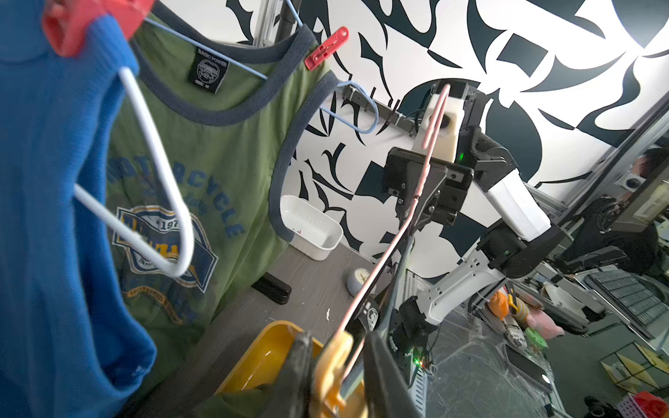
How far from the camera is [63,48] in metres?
0.082

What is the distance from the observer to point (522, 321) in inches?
37.14

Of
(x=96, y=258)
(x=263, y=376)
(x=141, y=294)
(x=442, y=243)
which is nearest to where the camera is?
(x=96, y=258)

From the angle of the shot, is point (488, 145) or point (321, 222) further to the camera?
point (321, 222)

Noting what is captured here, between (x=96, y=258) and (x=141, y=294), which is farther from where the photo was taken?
(x=141, y=294)

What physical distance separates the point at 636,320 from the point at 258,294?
2.758ft

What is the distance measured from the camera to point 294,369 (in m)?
0.069

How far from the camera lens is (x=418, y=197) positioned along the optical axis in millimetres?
265

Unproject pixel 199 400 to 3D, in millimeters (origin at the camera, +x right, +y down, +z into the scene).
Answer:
(-234, 309, 453)

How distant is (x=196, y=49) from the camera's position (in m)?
0.296

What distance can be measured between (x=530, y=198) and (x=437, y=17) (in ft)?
1.635

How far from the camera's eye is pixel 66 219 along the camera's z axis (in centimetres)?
10.5

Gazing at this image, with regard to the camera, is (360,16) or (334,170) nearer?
(360,16)

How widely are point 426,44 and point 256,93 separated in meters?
0.585

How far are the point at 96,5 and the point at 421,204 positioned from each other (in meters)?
0.255

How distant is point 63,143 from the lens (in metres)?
0.093

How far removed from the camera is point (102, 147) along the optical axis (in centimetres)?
10.5

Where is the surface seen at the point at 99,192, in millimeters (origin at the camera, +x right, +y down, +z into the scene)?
(-106, -7, 116)

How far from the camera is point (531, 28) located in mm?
606

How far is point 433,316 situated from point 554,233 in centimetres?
29.5

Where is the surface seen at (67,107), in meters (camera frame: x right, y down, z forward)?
(-0.094, -0.033, 0.089)

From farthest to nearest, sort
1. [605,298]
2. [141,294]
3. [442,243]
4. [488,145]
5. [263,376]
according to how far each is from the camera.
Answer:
1. [442,243]
2. [605,298]
3. [263,376]
4. [141,294]
5. [488,145]

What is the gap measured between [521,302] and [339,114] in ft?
3.040
